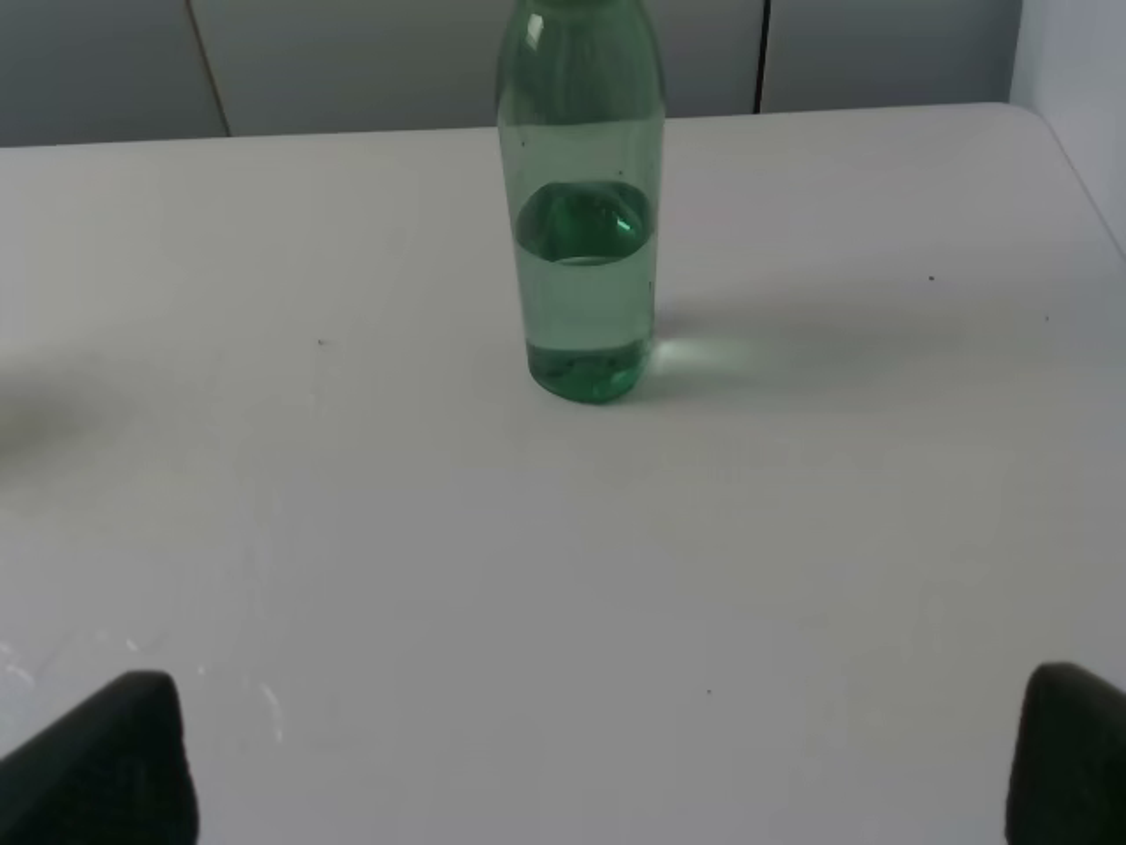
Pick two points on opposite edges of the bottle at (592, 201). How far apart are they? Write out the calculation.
Real size ≈ 6.3 cm
Endpoints: (509, 201), (658, 201)
Apparent size = 658 − 509 = 149 px
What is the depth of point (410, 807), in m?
0.391
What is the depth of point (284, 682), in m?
0.427
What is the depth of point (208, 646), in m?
0.440
